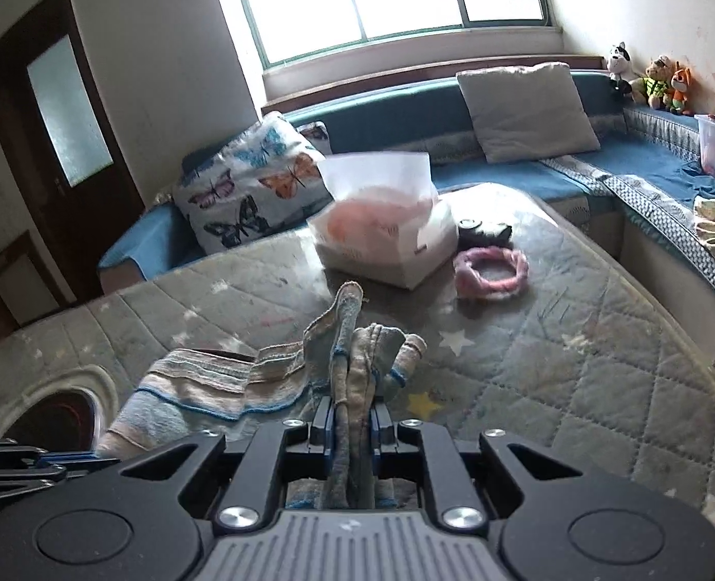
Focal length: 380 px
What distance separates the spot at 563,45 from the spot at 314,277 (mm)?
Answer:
2820mm
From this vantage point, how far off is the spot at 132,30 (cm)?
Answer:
136.4cm
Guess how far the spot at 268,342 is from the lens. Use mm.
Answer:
322mm
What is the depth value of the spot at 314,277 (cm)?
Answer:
39.5cm
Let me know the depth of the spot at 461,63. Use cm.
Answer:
192.3cm
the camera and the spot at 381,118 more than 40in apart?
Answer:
yes
